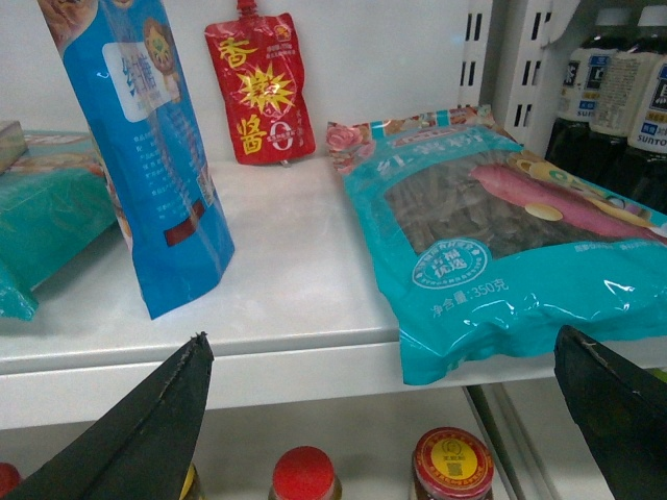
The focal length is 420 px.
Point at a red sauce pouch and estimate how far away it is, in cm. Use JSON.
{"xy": [261, 94], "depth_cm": 45.6}
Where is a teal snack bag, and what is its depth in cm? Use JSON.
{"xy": [500, 250], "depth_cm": 22.8}
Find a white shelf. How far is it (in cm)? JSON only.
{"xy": [292, 366], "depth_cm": 22.3}
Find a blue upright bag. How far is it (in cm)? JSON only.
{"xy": [157, 157], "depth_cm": 21.4}
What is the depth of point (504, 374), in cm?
22.3
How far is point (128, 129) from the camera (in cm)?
19.6
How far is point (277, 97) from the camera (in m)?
0.46
